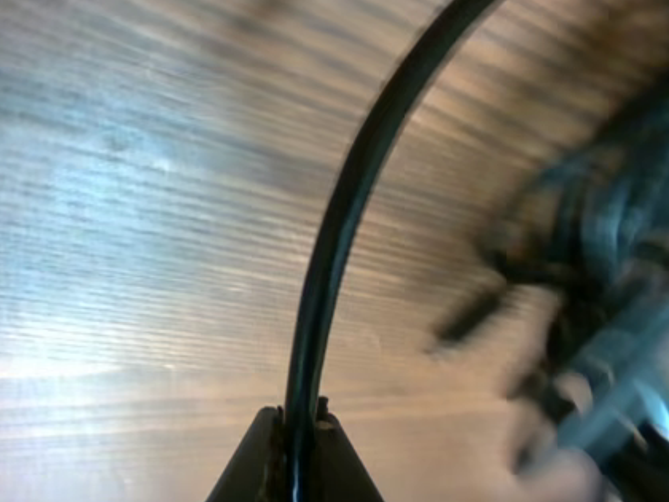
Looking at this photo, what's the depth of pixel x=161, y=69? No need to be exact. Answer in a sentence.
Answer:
From the look of it, pixel x=161, y=69 is 4 inches from the camera.
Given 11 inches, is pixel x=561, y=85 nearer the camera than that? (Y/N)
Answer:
Y
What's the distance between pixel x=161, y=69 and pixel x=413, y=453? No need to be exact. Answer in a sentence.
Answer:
The real-world distance between pixel x=161, y=69 and pixel x=413, y=453 is approximately 9 inches.
